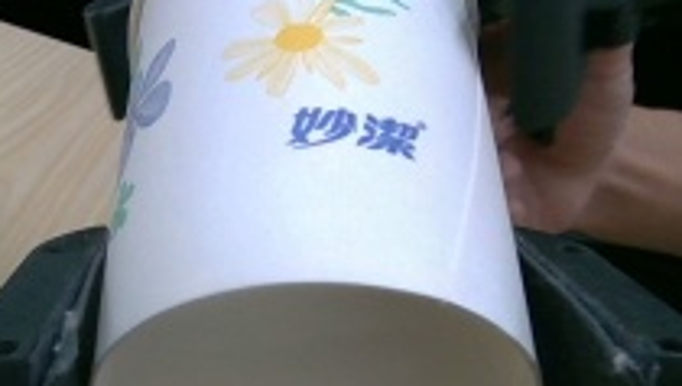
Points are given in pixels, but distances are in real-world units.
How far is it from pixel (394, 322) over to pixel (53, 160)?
33.5 centimeters
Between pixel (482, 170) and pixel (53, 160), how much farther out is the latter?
27.9 centimeters
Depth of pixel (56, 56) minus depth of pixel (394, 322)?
40.4 centimeters
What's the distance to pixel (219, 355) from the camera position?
7.0 centimeters
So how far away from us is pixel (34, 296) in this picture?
7.2 centimeters
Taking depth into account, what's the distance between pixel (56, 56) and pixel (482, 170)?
45.4 centimeters
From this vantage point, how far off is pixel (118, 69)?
14.6 centimeters
